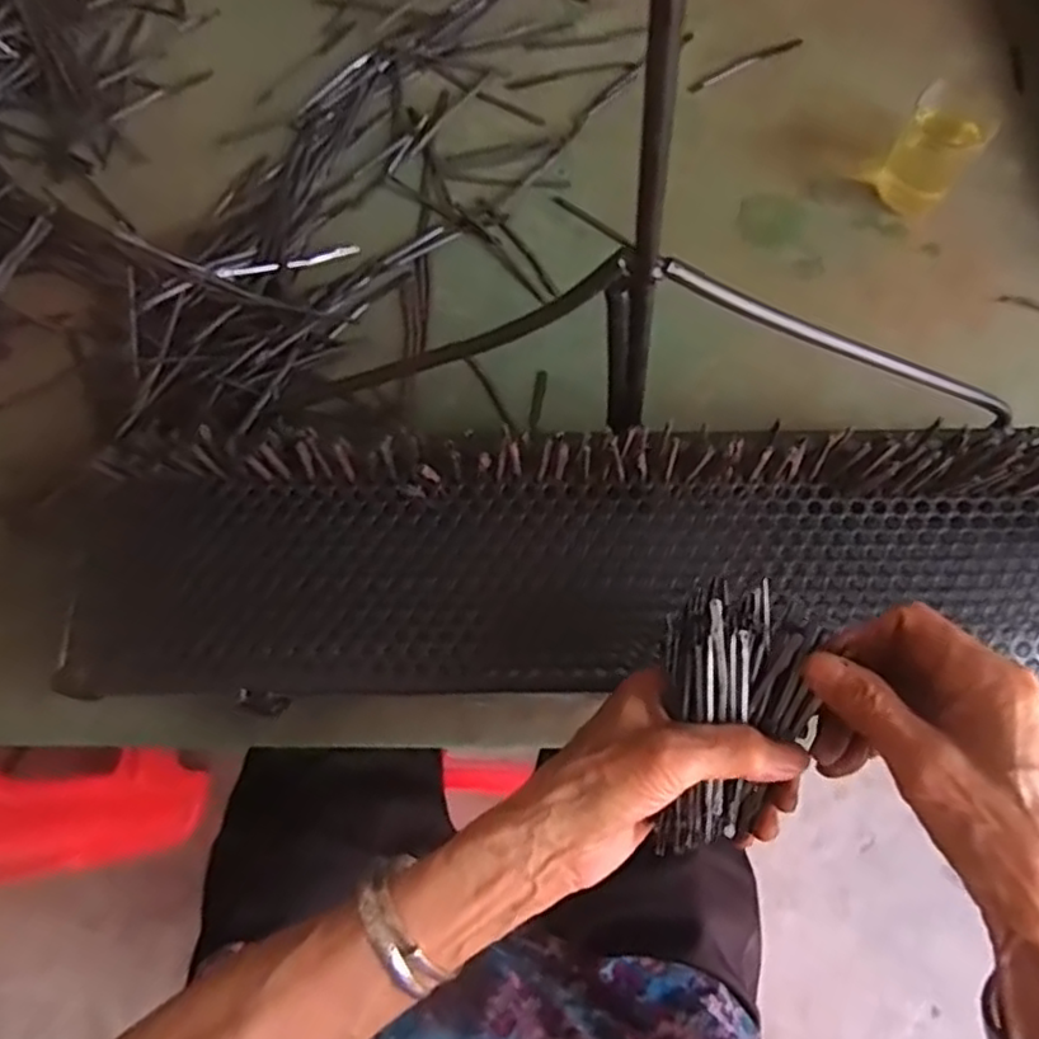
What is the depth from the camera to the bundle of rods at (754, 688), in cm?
35.9
